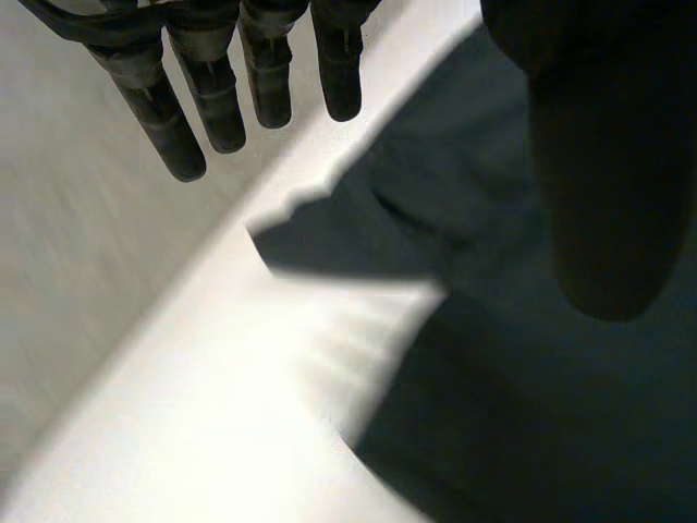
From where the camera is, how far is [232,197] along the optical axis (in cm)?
73.8

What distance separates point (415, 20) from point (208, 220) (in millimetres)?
507

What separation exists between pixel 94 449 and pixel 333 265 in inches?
14.30

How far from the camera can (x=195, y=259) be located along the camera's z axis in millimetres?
694

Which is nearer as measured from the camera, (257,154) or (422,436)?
(422,436)

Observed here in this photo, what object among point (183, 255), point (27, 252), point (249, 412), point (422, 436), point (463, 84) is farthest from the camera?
point (183, 255)

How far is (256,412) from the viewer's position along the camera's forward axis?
0.347m

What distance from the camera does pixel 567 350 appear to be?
0.741 feet

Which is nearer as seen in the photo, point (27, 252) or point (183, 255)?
point (27, 252)

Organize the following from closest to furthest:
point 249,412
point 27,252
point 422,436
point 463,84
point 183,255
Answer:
1. point 422,436
2. point 249,412
3. point 463,84
4. point 27,252
5. point 183,255

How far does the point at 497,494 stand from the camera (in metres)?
0.202

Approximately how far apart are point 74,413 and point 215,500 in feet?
1.379

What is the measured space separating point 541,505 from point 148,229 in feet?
2.122

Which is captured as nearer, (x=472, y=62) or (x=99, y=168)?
(x=472, y=62)

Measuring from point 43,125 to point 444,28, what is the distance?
22.76 inches

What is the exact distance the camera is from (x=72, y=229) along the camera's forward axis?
61.0cm

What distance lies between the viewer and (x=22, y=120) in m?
0.561

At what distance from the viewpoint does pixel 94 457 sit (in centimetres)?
47.9

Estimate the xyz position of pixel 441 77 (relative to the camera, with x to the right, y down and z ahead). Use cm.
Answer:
(10.2, -20.9, 47.4)

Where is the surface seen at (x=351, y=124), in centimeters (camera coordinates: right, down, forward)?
(0.2, -20.4, 62.1)

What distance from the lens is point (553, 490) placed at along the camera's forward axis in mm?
190

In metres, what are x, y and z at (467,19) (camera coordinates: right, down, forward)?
(0.164, -0.341, 0.587)

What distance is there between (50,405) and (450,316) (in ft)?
2.090
